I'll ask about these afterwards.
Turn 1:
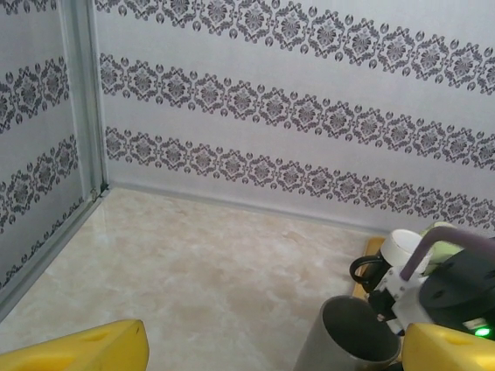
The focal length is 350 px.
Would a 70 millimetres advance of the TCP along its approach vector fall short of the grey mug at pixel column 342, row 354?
Yes.
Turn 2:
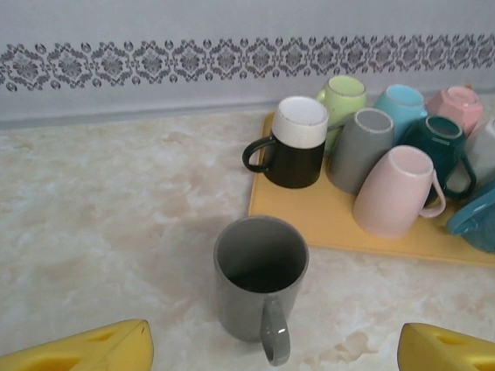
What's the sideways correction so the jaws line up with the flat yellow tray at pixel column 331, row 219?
76 millimetres right.
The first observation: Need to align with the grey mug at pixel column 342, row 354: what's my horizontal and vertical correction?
58 millimetres right, 168 millimetres down.
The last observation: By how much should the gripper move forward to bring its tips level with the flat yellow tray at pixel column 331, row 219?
345 millimetres.
